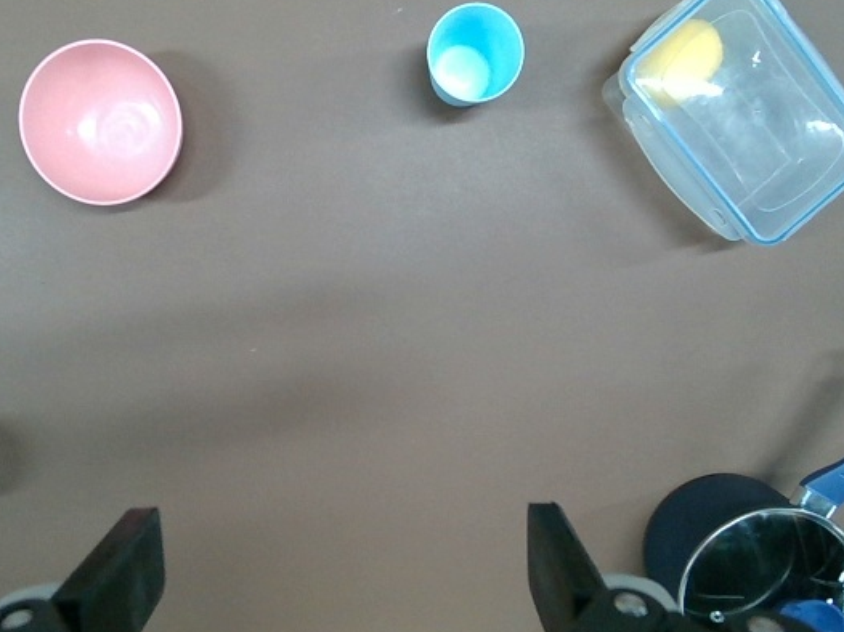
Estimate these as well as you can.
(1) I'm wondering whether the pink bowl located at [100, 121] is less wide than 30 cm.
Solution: Yes.
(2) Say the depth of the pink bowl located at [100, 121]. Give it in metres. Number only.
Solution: 0.551
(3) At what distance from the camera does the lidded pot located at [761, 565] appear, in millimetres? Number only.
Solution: 582
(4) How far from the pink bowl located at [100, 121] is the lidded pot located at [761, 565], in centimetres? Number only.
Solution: 73.7
